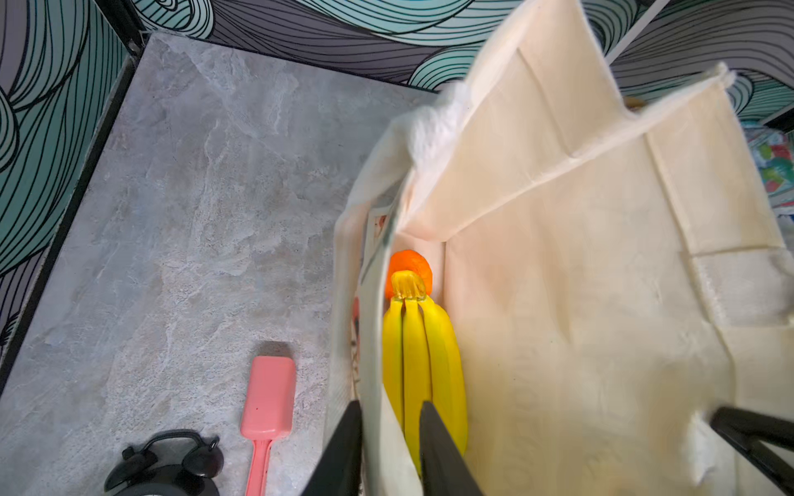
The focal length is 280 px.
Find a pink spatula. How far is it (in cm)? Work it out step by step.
Location: (266, 424)
Endpoints: (241, 424), (290, 429)
Span in the image = sqrt((290 - 241)^2 + (429 - 424)^2) = 49 px
True span: about 4.9 cm
Depth = focal length * true span / span in the image = 280 * 4.9 / 49 = 28.0 cm
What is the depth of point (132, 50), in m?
0.446
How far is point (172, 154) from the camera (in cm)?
37.7
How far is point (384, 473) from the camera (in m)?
0.072
